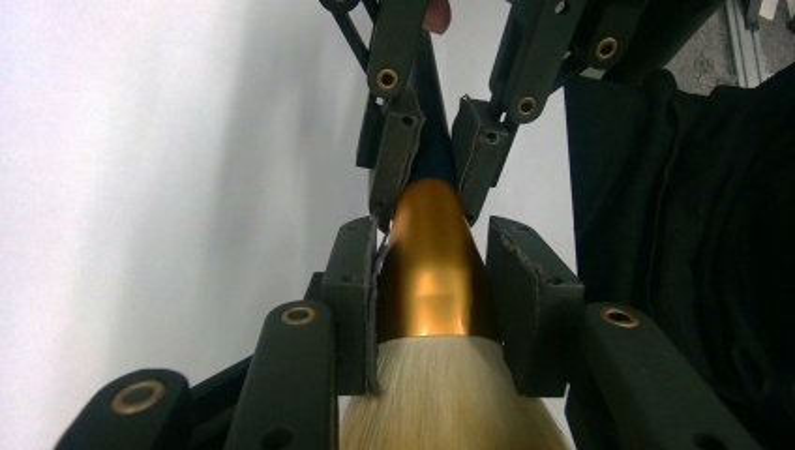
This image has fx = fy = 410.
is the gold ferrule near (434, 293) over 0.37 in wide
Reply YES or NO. YES
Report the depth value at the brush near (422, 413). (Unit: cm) The brush near (422, 413) sits about 6.3 cm away.
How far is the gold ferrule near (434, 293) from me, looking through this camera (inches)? That's 3.2 in.
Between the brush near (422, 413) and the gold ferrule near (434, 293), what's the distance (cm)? Just about 2.4 cm.
